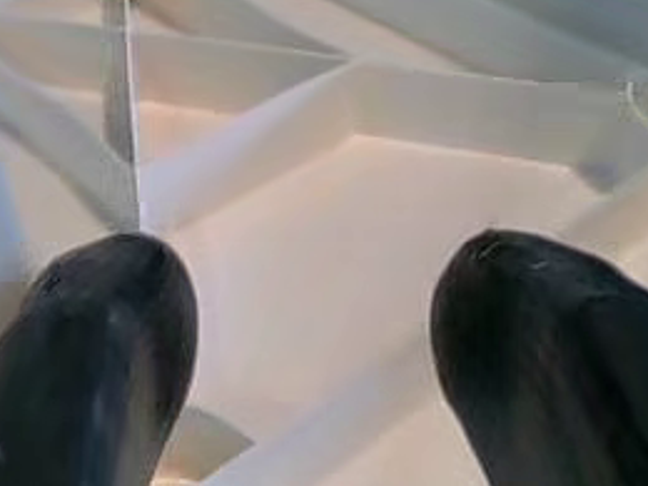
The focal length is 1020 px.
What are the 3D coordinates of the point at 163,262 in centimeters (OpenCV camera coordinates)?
(-1.5, 0.2, 9.2)

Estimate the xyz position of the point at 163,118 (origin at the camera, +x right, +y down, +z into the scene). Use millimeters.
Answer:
(-61, -47, 376)

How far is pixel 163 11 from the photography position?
1.443ft

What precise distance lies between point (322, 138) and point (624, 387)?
0.292 meters

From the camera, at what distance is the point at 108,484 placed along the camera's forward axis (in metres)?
0.065

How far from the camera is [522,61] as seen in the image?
0.399 meters

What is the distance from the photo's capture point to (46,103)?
1.170 feet

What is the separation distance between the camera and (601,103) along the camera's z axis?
35.6cm

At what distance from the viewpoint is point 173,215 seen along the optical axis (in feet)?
1.068

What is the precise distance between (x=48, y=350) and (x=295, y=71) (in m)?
0.308

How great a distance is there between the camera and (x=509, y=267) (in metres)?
0.092

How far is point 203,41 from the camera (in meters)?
0.378

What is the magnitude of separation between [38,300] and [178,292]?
0.015 metres

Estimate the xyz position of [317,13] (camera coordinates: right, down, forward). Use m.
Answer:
(-0.003, -0.101, 0.445)

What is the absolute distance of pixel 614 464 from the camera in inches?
2.71
